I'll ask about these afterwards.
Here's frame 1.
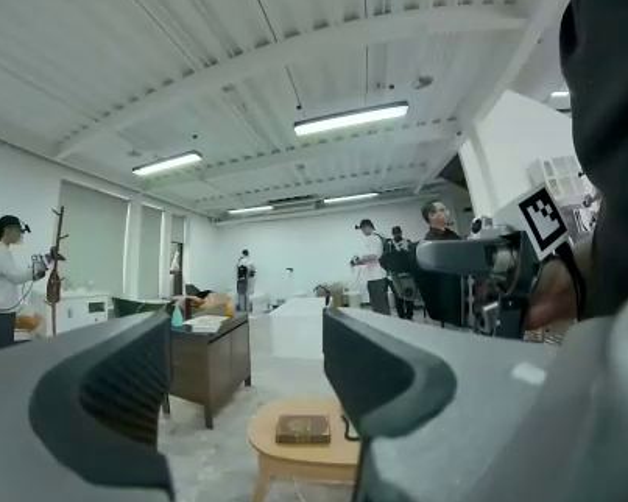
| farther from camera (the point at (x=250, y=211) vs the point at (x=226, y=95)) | the point at (x=250, y=211) |
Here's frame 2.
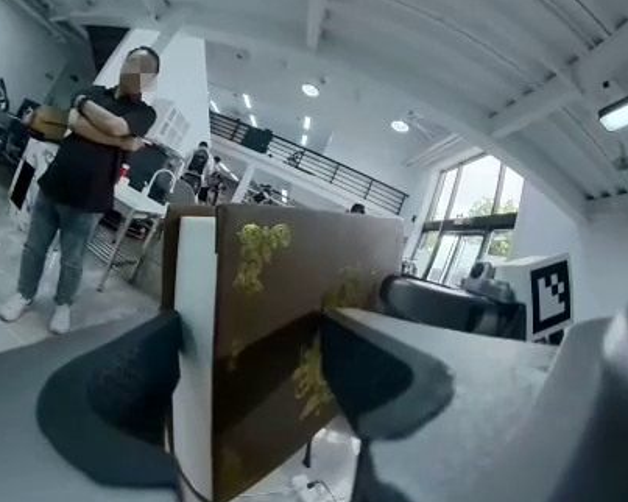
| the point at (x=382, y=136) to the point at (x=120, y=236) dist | 8.15 m |
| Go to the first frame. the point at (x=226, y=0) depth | 0.89 m |
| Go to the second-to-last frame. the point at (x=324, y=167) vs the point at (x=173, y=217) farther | the point at (x=173, y=217) |
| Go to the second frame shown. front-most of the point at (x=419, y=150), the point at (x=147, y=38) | the point at (x=147, y=38) |
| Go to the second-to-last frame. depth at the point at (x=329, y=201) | 5.35 m |
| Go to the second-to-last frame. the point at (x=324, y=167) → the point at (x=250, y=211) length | 2.36 m |
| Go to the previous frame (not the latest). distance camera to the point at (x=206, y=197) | 5.02 m |
